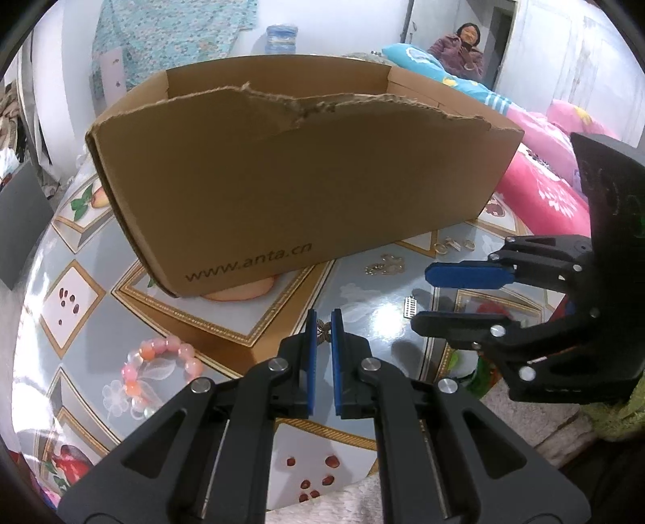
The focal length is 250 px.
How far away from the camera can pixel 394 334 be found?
0.455 feet

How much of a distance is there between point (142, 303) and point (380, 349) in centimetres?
15.2

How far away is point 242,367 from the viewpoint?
11.6cm

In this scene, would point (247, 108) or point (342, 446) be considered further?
point (342, 446)

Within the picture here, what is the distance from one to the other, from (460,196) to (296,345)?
17.3cm

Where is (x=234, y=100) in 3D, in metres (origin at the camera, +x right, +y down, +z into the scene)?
(-0.030, -0.052, 0.066)

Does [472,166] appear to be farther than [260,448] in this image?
Yes

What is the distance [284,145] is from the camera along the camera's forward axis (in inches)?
3.47

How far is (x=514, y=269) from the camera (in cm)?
12.2

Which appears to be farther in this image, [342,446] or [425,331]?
[425,331]

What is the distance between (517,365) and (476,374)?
6.0 cm

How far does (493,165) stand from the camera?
0.16m

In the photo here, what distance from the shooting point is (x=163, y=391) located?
0.319 ft

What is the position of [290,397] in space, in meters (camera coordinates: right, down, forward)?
(-0.011, 0.044, 0.068)

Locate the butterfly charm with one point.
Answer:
(322, 329)

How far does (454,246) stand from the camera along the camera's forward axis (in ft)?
0.64

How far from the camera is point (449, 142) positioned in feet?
0.40

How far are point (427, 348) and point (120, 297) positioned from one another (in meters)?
0.20
